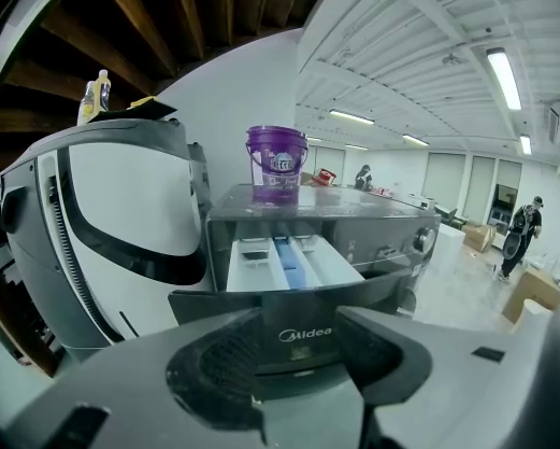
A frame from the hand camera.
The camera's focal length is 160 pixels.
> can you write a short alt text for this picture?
A wide-angle view from a gripper facing a washing machine with its detergent drawer pulled open, in a bright white room.
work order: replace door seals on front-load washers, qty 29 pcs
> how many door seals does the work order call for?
The work order calls for 29 pcs.
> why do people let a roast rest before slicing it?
Resting lets the juices settle back into the meat so it stays moist when you cut it.
> Along the viewing direction, how far away is the purple bucket at x=277, y=166? Measure in inches. Leave out the unit.
15.7
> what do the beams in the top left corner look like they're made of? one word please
wood
> What's the camera depth reading for the spot at x=204, y=104? Measure in inches. Leave out the unit.
50.7
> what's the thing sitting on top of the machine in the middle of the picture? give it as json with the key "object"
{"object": "bucket"}
